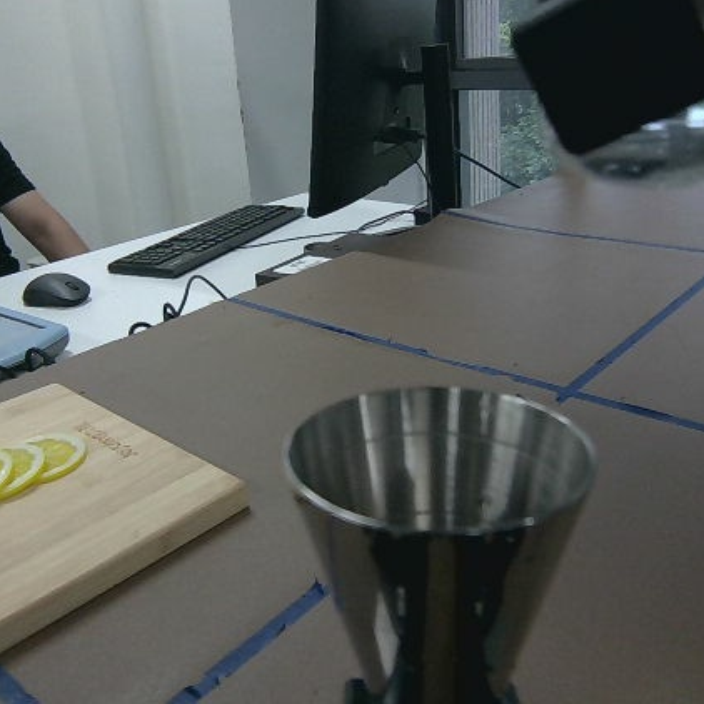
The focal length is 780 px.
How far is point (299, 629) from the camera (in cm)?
36.9
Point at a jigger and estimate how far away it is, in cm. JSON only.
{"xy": [441, 494], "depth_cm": 15.3}
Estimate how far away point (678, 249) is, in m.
0.903
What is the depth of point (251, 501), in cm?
47.1
